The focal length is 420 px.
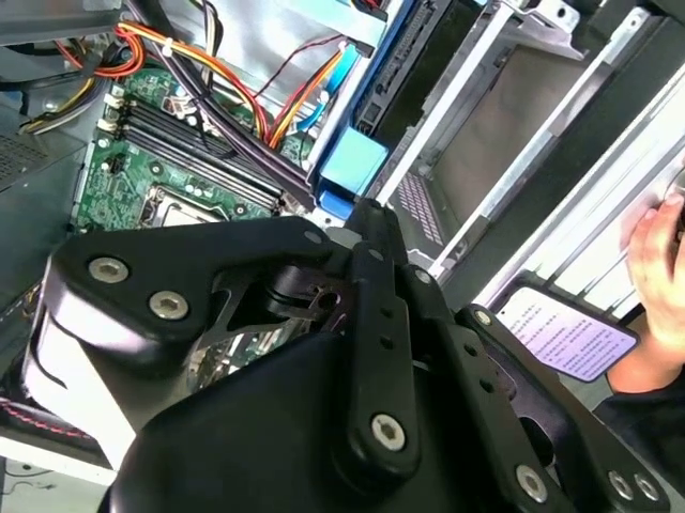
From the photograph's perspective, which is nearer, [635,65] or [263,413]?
[263,413]

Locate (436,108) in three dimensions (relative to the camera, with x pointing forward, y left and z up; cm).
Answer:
(18.3, -4.1, 6.3)

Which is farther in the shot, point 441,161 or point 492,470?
point 441,161

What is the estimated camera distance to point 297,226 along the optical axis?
11.4 centimetres

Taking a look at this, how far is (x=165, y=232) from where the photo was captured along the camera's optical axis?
3.43 inches

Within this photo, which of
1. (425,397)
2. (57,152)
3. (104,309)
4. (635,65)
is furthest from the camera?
(57,152)

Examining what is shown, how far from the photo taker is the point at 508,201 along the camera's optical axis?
18.6 cm

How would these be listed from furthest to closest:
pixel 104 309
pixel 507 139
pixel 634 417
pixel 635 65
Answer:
1. pixel 634 417
2. pixel 507 139
3. pixel 635 65
4. pixel 104 309

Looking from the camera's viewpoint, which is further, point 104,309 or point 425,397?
point 425,397

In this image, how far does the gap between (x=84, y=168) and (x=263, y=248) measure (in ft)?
1.087

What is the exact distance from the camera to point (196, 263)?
83 mm

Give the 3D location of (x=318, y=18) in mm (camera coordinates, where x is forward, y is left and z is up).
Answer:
(133, 7, 74)

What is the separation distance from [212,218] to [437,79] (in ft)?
0.785

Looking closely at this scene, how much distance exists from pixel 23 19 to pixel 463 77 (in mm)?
203

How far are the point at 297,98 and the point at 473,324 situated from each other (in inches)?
7.82

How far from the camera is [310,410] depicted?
0.232ft

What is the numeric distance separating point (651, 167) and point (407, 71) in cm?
29.4

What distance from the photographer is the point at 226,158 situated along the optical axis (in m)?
0.334

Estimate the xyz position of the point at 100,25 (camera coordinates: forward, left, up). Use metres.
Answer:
(0.252, 0.145, 0.138)

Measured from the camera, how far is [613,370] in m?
0.505

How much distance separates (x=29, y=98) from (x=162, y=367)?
1.181 feet

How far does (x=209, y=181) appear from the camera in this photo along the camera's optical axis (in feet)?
1.140

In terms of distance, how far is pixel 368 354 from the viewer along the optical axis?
0.078m
